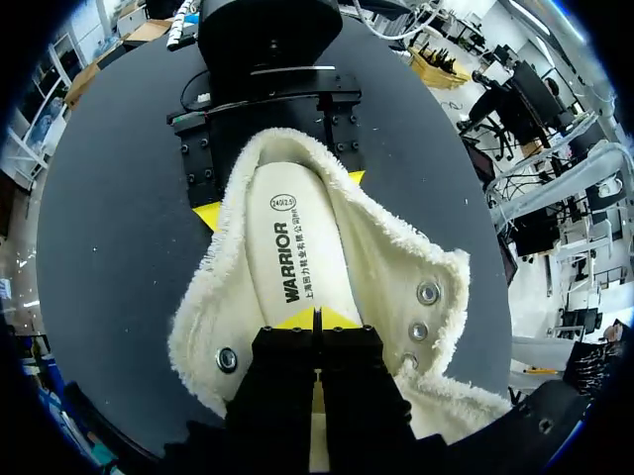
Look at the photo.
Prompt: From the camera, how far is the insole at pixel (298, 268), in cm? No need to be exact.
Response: 12 cm from the camera.

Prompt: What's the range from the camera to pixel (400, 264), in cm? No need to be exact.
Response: Approximately 9 cm.

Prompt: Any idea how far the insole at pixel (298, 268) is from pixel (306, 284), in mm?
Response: It's about 11 mm.

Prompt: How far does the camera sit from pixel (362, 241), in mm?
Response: It's roughly 112 mm from the lens.

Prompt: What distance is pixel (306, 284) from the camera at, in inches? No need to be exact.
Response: 5 in from the camera.

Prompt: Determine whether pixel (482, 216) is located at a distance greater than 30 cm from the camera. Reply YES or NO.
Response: NO.

